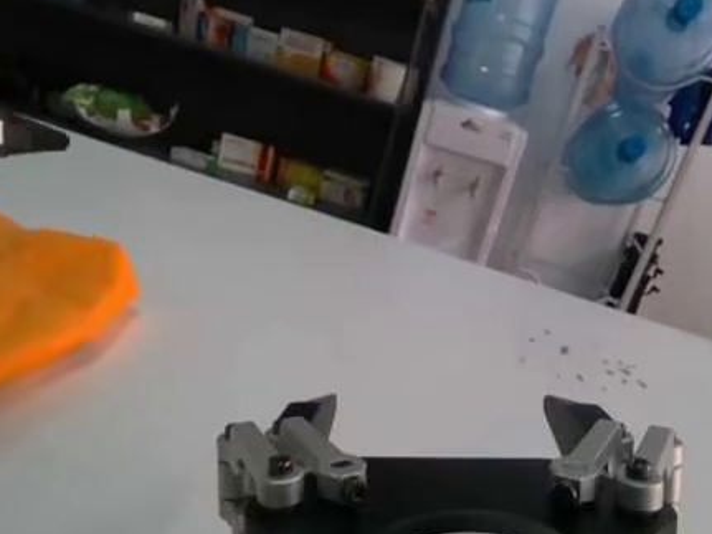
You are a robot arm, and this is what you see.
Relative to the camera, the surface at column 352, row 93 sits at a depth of 1.60 metres.
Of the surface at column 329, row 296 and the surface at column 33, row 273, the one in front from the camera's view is the surface at column 33, row 273.
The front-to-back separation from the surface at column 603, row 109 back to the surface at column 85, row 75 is 0.65 metres.
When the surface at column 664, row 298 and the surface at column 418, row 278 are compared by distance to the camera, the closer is the surface at column 418, row 278.
